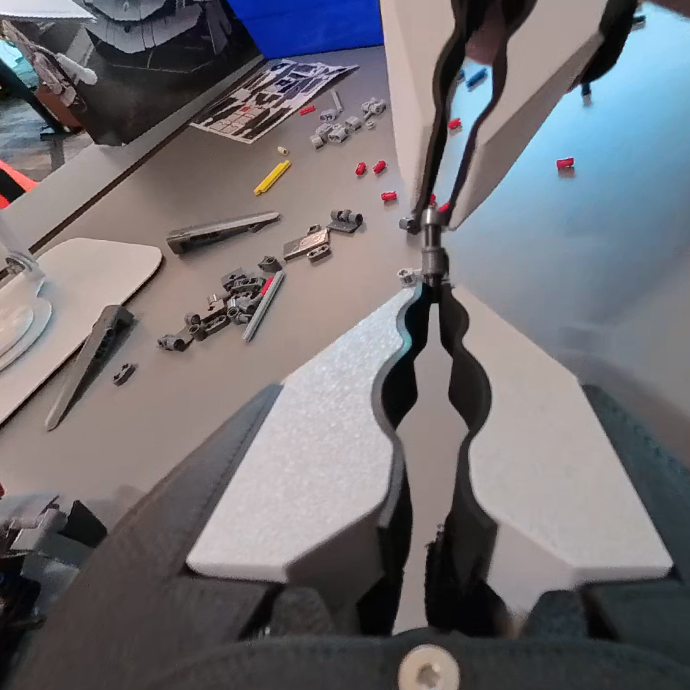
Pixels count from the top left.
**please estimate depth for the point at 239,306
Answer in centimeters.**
31.7 cm

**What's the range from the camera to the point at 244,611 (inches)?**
2.5 in

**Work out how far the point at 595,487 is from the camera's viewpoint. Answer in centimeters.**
6.8 cm

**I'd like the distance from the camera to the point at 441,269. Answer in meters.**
0.140 m

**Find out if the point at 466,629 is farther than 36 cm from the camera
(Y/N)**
N

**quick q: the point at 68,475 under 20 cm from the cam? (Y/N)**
N

